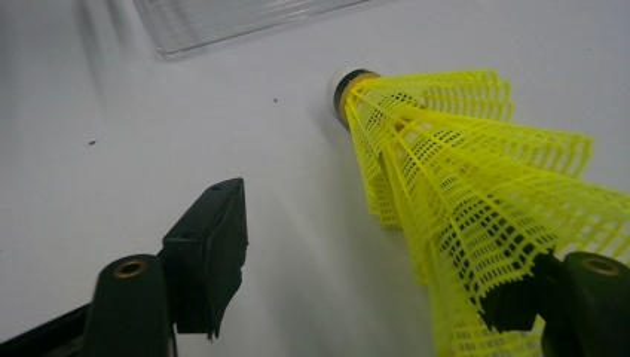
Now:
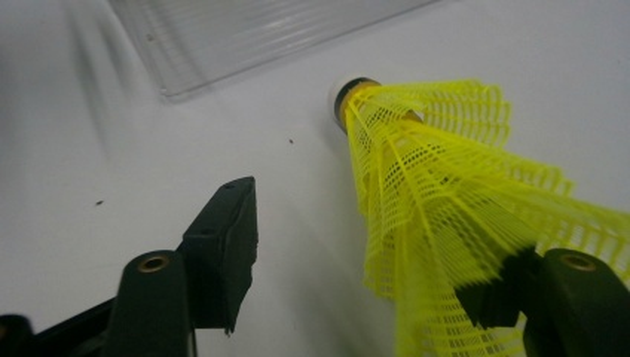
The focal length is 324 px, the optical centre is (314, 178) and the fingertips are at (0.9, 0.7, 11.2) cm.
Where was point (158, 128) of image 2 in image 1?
[151, 82]
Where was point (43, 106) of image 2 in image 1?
[44, 55]
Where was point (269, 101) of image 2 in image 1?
[260, 65]
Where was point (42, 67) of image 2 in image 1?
[44, 20]
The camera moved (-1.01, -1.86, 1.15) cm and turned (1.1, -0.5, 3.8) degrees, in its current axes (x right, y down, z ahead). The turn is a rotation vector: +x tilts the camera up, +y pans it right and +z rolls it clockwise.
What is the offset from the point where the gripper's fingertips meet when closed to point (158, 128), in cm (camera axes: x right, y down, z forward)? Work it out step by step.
In image 1: (151, 82)
Lens distortion: small
Without the rotation = (151, 82) rotated by (-1.1, 0.5, -3.8) degrees = (150, 100)
Parallax in y = 100 - 128 = -28 px
Pixels from centre = 100 - 178 = -78 px
Depth = (focal length · move down - pixels from centre · move ahead) / parallax = (324 · (-1.86) - (-78) · 1.15) / (-28) = (-602.64 - (-89.7)) / (-28) = -512.94 / (-28) = 18.3 cm
Right of the camera = (x - centre x) · depth / focal length = (158 - 314) · 18.3 / 324 = -8.8 cm
Down from the camera = (y - centre y) · depth / focal length = (128 - 178) · 18.3 / 324 = -2.8 cm
From the fingertips = (right, down, depth) - fingertips = (-8.8, -2.8, 18.3) - (0.9, 0.7, 11.2) = (-9.7, -3.5, 7.1) cm
Would the fingertips close on that exact spot? no
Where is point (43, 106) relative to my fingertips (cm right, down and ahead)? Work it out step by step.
In image 1: (44, 55)
Lens distortion: small
Without the rotation = (44, 55) rotated by (-1.1, 0.5, -3.8) degrees = (43, 81)
Parallax in y = 81 - 106 = -25 px
Pixels from centre = 81 - 178 = -97 px
Depth = (focal length · move down - pixels from centre · move ahead) / parallax = (324 · (-1.86) - (-97) · 1.15) / (-25) = (-602.64 - (-111.55)) / (-25) = -491.09 / (-25) = 19.6 cm
Right of the camera = (x - centre x) · depth / focal length = (43 - 314) · 19.6 / 324 = -16.4 cm
Down from the camera = (y - centre y) · depth / focal length = (106 - 178) · 19.6 / 324 = -4.4 cm
From the fingertips = (right, down, depth) - fingertips = (-16.4, -4.4, 19.6) - (0.9, 0.7, 11.2) = (-17.3, -5.1, 8.4) cm
Would the fingertips close on that exact spot? no
